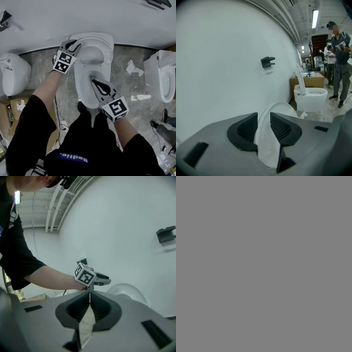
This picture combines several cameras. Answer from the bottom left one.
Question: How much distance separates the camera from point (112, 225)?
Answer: It's 0.51 metres away.

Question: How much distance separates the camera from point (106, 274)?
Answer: It's 0.69 metres away.

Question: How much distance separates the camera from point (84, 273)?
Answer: It's 0.21 metres away.

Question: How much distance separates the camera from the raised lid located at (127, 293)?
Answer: It's 0.27 metres away.

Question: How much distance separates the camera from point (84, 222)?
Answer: It's 0.78 metres away.

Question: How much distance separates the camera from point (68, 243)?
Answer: It's 1.28 metres away.

